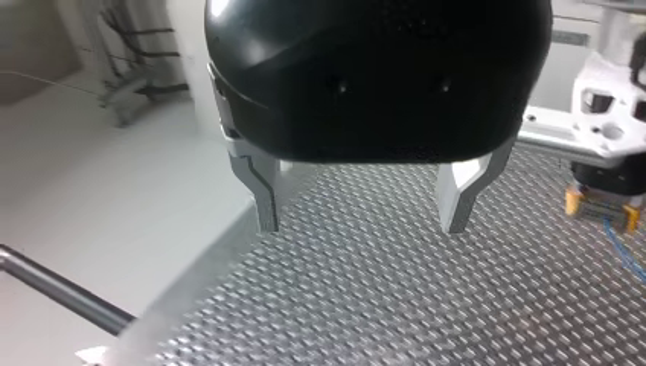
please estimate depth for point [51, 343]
131.7cm.

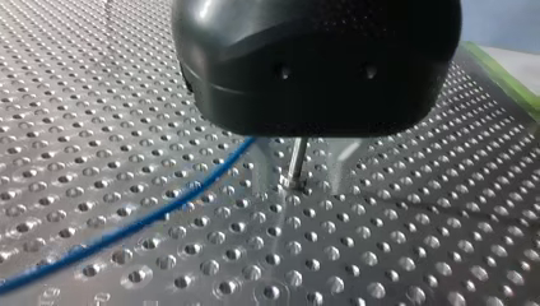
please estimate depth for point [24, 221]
18.8cm.

